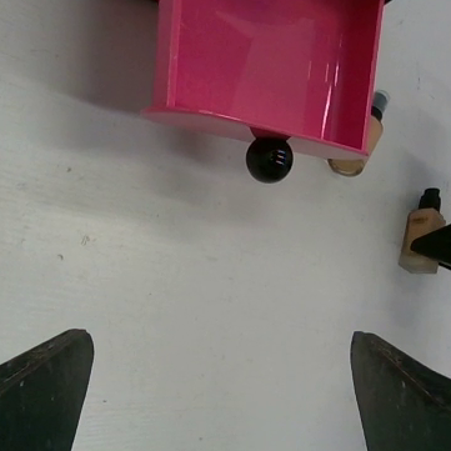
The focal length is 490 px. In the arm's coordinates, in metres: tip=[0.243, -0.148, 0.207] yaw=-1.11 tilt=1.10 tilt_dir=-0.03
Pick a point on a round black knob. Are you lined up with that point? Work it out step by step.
Round black knob: pixel (269, 155)
Where the gripper would land, going straight down: (12, 319)
Error right in the image ≈ 0.122 m
Error up in the image ≈ 0.101 m
Image right, in the arm's axes = (cos(yaw), sin(yaw)) = (cos(-1.11), sin(-1.11)) = (0.445, -0.896)
Image up, in the arm's axes = (-sin(yaw), cos(yaw)) = (0.896, 0.445)
Move = error right × image right + error up × image up = 0.122 × (0.445, -0.896) + 0.101 × (0.896, 0.445) = (0.145, -0.064) m
Goal = tip + move = (0.243, -0.148) + (0.145, -0.064) = (0.388, -0.212) m
Length of the move = √(0.145² + (-0.064)²) = 0.158 m
Lined up (within 0.02 m)? 0.158 ≥ 0.02, so no
